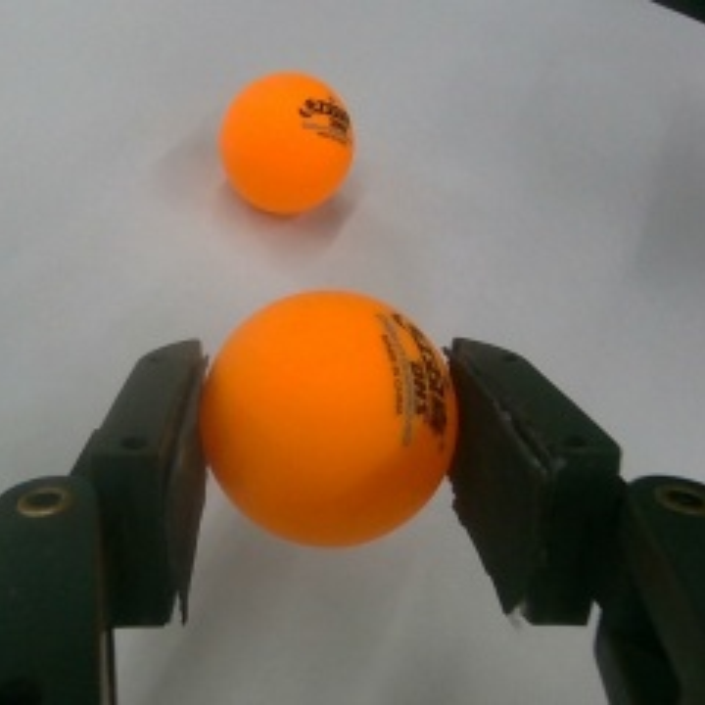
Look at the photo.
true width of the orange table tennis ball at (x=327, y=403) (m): 0.034
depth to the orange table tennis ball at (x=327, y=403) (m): 0.074
